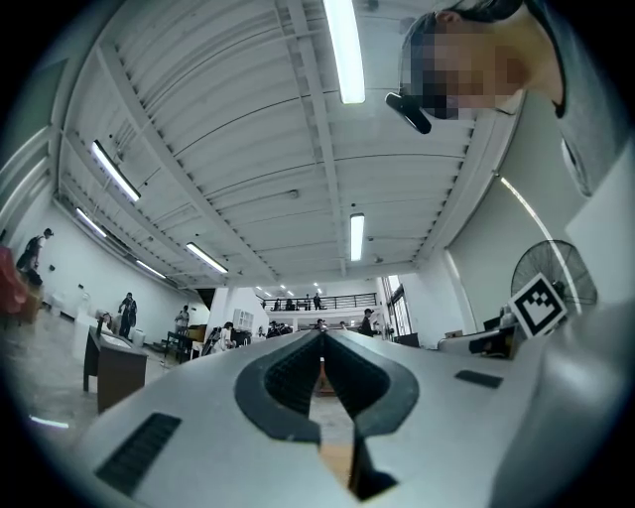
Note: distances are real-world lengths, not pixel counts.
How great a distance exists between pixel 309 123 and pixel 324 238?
1.901 meters

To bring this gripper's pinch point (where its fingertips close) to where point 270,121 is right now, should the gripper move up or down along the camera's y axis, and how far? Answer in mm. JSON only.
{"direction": "up", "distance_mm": 1417}

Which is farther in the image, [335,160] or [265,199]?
[265,199]

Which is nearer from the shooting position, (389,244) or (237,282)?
(389,244)

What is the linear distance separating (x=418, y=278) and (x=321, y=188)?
342.2 centimetres

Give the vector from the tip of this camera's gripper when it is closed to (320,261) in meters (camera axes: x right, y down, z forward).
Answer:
(0.004, 0.083, 3.448)

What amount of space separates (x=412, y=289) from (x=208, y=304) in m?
7.161

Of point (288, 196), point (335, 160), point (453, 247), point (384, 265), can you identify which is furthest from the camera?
point (384, 265)

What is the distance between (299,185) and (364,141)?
95.8cm

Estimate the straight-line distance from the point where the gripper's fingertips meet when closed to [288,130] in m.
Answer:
1.812

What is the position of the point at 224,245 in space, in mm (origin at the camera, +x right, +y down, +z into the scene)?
(-2094, -224, 2939)

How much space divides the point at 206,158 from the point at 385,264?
4.180 m

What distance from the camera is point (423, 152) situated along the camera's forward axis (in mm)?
1380

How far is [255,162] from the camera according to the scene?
1540 millimetres

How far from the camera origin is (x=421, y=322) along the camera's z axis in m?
3.405

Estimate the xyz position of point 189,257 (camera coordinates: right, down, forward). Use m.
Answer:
(-3.474, 0.045, 3.201)

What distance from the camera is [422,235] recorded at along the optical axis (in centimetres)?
273.9

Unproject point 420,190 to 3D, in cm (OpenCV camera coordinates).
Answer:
(146.1, -96.7, 184.9)

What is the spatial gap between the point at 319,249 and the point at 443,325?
3123 mm

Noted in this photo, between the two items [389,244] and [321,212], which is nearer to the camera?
[321,212]

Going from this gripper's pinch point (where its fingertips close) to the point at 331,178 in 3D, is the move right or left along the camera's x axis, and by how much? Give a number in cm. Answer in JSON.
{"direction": "right", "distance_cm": 12.1}

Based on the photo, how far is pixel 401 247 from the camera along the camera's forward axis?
3102mm

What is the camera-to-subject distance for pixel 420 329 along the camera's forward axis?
3438 mm

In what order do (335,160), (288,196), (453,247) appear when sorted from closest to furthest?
(335,160)
(288,196)
(453,247)

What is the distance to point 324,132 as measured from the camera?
115.3cm

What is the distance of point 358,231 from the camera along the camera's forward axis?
213.3 cm

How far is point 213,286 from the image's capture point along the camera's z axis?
4311mm
